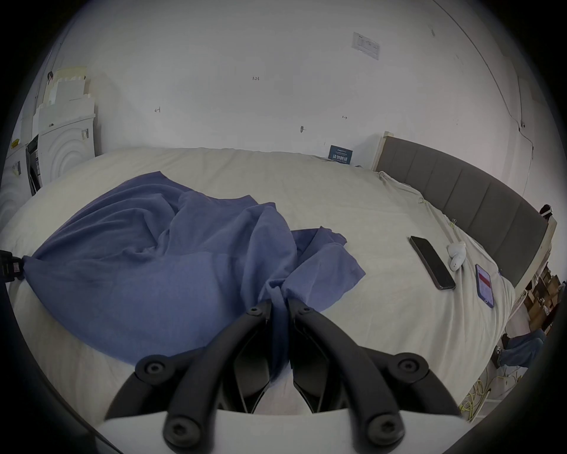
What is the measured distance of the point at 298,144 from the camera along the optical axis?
3.333 feet

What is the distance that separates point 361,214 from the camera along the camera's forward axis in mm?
393

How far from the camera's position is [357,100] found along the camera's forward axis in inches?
33.84

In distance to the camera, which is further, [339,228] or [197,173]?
[197,173]

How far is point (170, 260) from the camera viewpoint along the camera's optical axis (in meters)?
0.170

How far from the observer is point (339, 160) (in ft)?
3.624

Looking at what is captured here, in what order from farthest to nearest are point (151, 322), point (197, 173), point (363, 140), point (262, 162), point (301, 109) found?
1. point (363, 140)
2. point (301, 109)
3. point (262, 162)
4. point (197, 173)
5. point (151, 322)

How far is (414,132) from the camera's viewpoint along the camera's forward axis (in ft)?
3.245

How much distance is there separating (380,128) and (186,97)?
1.355 m

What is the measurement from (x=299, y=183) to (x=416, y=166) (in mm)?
724

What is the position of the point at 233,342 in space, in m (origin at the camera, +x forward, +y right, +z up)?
(0.058, -0.021, -0.049)

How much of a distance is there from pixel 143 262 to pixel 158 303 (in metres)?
0.068

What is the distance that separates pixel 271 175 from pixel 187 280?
42.3cm

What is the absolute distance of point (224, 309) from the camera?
0.143 meters

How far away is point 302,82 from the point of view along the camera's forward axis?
0.779 metres

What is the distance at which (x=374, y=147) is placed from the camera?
3.484 feet

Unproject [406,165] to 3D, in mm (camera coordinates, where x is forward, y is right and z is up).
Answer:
(756, 705, 358)

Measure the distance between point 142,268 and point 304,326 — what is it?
0.202 metres

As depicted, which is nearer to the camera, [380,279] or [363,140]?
[380,279]

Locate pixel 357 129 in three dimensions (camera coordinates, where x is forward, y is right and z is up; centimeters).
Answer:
(98.2, 52.1, 68.8)

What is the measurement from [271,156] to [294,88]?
1.727 feet

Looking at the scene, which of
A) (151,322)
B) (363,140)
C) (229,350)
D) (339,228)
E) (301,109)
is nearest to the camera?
(229,350)
